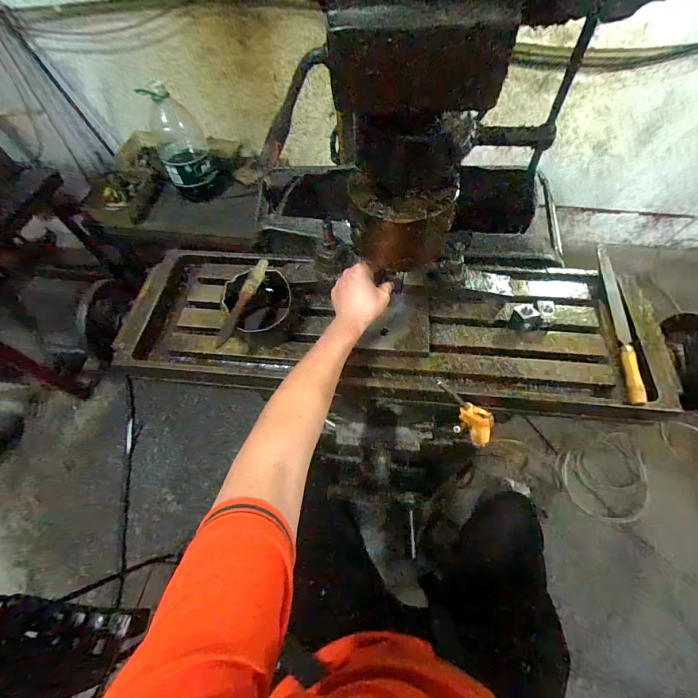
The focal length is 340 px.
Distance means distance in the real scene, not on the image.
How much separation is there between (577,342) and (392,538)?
436 mm

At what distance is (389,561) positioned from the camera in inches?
23.20

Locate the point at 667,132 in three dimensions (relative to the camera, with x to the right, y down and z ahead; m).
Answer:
(1.209, -0.823, 1.306)

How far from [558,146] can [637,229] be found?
2.089 ft

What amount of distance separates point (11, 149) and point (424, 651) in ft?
6.863

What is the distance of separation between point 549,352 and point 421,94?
0.369 m

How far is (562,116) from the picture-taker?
135.7cm

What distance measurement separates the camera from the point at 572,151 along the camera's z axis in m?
1.416

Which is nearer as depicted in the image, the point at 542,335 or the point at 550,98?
the point at 542,335

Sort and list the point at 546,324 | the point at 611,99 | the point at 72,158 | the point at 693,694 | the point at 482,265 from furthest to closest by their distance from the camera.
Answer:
the point at 72,158 > the point at 611,99 > the point at 693,694 > the point at 482,265 > the point at 546,324

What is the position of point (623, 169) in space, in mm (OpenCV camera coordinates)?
(1151, -751, 1440)

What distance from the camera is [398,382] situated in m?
0.494

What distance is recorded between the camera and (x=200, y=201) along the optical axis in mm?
1374

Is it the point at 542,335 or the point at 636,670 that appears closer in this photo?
the point at 542,335

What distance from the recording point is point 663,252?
1.724 metres

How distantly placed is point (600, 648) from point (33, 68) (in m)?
2.964

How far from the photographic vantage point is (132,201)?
144.7cm

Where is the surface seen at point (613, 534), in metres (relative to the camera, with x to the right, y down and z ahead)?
(0.884, 0.619, 1.149)

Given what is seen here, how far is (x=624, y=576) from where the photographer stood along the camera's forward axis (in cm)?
111.1

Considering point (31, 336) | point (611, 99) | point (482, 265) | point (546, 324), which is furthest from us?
point (611, 99)

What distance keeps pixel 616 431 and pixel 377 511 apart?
109.4 centimetres

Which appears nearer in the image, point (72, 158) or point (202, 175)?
point (202, 175)

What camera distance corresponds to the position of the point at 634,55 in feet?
3.678
